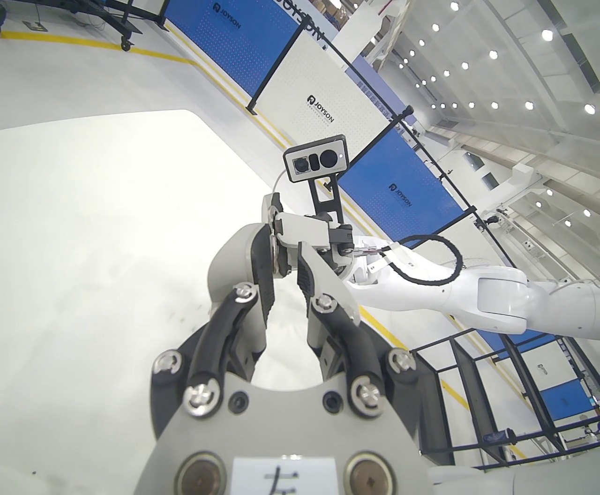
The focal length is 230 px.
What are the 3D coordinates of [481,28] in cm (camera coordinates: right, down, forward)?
(337.3, -390.0, 346.2)

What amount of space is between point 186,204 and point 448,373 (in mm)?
3159

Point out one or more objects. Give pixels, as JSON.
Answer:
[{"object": "silvery key", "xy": [276, 251]}]

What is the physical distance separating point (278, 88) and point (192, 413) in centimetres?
324.3

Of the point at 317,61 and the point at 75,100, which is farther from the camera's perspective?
the point at 317,61

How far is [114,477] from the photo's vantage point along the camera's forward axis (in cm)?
15.8

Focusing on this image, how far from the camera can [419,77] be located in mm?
5355

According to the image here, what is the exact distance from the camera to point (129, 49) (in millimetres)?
1710

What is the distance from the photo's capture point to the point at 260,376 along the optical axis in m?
0.297

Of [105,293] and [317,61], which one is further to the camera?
[317,61]

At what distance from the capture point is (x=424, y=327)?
271.0 centimetres

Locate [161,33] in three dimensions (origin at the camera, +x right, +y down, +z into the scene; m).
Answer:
(-1.485, -2.461, 2.363)

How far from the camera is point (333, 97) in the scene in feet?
8.278

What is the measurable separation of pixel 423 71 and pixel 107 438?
7.624 m

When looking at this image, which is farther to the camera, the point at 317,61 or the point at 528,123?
the point at 528,123

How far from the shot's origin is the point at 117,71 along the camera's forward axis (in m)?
1.491

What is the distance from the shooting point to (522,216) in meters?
4.065
